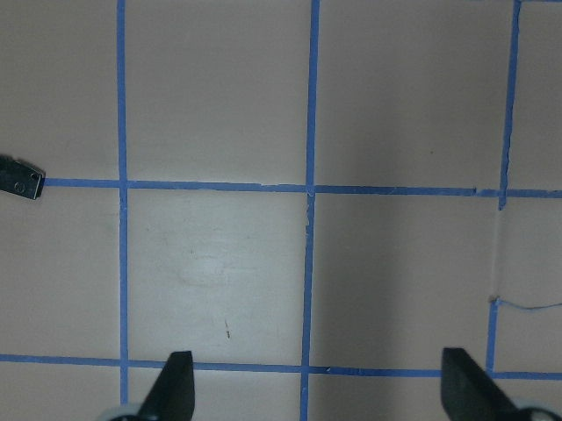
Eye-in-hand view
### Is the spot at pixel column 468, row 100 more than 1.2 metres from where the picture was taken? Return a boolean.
false

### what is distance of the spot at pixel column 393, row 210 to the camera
approx. 0.518 metres

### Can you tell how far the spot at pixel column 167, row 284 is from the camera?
approx. 0.532 metres

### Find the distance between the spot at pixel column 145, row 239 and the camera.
approx. 0.527 metres

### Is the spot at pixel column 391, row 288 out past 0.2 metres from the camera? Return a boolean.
true

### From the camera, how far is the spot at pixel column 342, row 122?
approx. 0.509 metres

